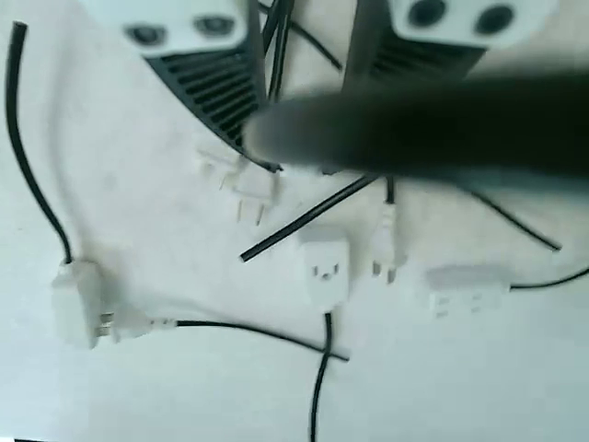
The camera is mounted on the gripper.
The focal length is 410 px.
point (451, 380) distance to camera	32.5 centimeters
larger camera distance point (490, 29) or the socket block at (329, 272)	The socket block at (329, 272)
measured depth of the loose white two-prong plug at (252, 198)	22.7 centimeters
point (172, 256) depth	25.6 centimeters
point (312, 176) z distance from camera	23.0 centimeters
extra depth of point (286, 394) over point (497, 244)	7.2 centimeters
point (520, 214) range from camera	24.6 centimeters
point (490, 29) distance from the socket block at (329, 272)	18.0 centimeters
